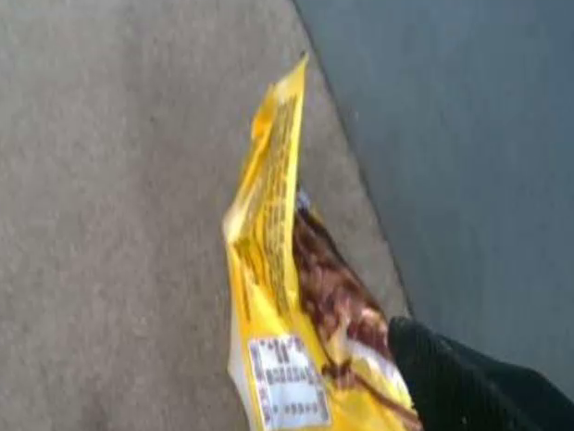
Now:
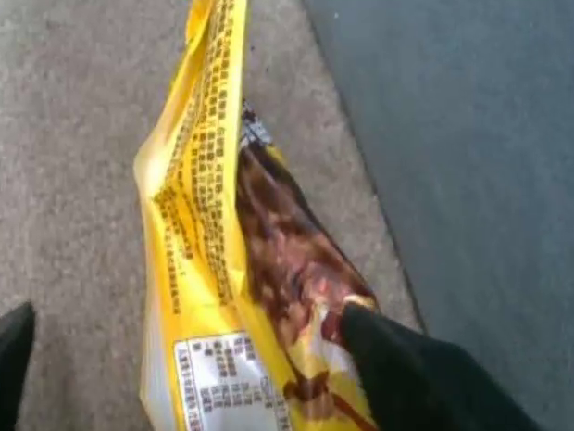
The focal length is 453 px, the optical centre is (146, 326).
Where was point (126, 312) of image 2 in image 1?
[213, 319]
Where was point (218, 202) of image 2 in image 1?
[280, 249]
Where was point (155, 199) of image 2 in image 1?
[233, 244]
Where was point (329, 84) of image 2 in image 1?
[352, 160]
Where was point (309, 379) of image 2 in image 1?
[338, 364]
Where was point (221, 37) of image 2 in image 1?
[283, 148]
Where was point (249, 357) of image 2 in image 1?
[297, 350]
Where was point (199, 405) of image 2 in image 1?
[265, 380]
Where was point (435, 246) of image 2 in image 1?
[427, 277]
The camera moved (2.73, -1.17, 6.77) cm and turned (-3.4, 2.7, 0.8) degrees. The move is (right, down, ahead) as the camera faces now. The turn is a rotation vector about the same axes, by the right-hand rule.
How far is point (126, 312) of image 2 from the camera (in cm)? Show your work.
Same point in image 1: (213, 319)
Lens distortion: small
With the camera's turn undone = (213, 319) rotated by (3.4, -2.7, -0.8) degrees = (191, 291)
Disparity in x = 191 - 126 = 65 px
Pixels from centre = 191 - 146 = 45 px
Depth = (focal length · move right - pixels from centre · move ahead) / disparity = (453 · 2.73 - 45 · 6.77) / 65 = (1236.69 - 304.65) / 65 = 932.04 / 65 = 14.3 cm
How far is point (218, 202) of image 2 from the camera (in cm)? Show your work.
Same point in image 1: (280, 249)
Lens distortion: small, but non-square pixels can throw off triangulation
Depth by eye ≈ 11.7 cm
